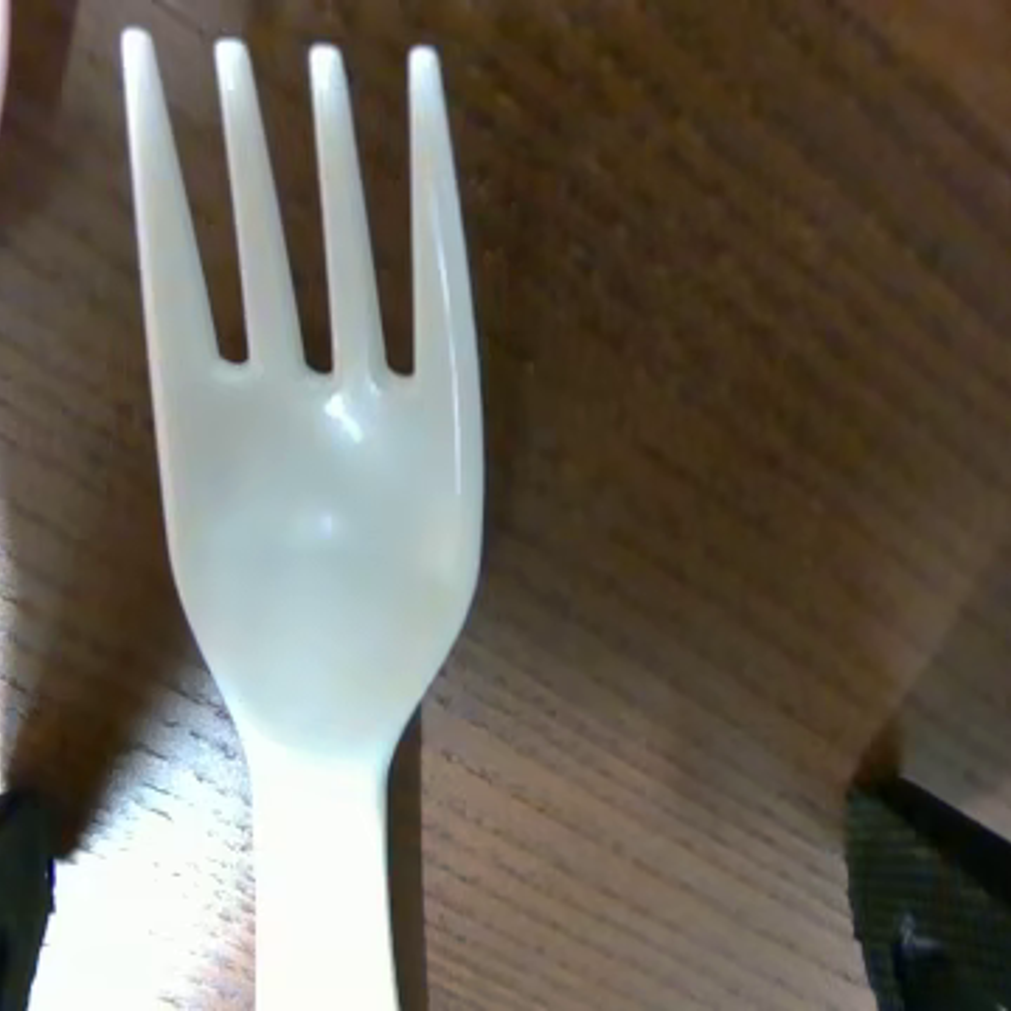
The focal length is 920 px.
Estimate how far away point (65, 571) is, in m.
0.083
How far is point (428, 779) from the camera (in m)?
0.095
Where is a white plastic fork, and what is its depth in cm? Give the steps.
Position in the image: (318, 464)
Opposite edges: (170, 527), (481, 498)
Apparent size = √((481 - 170)² + (527 - 498)²) = 312 px
Real size ≈ 2.7 cm
Depth = focal length × real size / apparent size = 920 × 2.7 / 312 = 8.0 cm
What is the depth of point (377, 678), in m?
0.085
